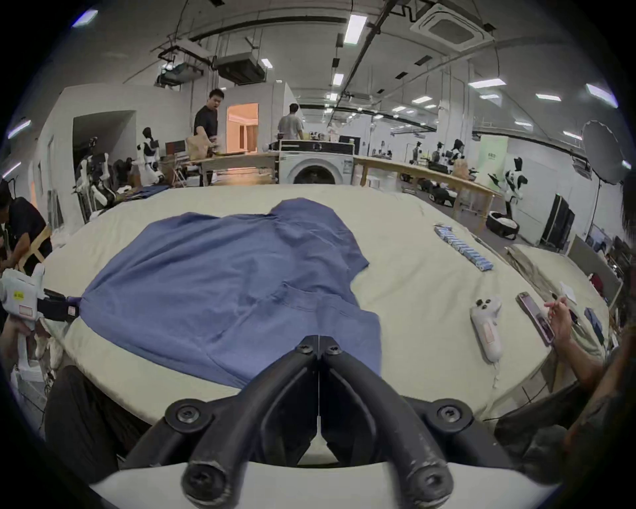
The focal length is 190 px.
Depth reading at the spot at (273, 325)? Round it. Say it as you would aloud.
Twenty-two centimetres
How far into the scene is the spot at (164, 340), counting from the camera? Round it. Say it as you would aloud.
Eighteen centimetres
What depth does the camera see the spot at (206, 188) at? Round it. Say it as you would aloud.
Ninety-seven centimetres
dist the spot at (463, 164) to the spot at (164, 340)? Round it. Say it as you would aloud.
Two hundred eighty-three centimetres
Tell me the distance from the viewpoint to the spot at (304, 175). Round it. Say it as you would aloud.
One hundred forty-five centimetres
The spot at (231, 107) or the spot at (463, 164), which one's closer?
The spot at (463, 164)
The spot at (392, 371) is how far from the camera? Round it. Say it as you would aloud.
Eighteen centimetres
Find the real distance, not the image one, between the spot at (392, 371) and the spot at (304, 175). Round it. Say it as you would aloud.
One hundred fifty centimetres
